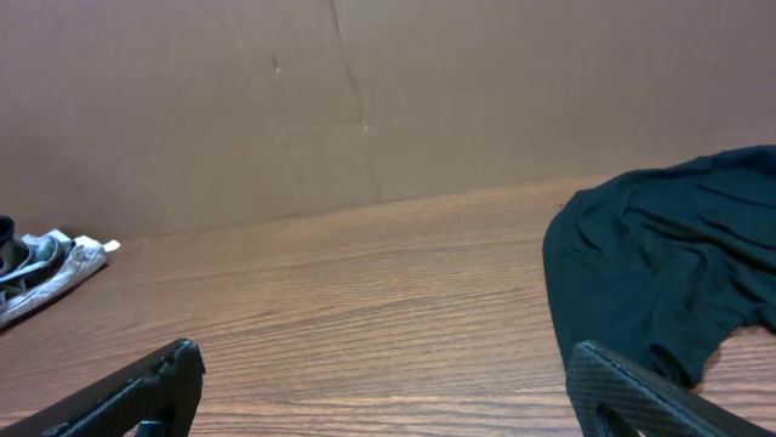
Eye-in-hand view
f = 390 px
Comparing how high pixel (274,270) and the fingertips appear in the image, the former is higher.
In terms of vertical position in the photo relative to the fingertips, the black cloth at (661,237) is further up.
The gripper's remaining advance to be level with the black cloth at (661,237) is 28.6 cm.
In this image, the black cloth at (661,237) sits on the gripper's right.
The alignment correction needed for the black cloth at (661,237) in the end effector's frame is 28.3 cm to the right and 11.4 cm down.
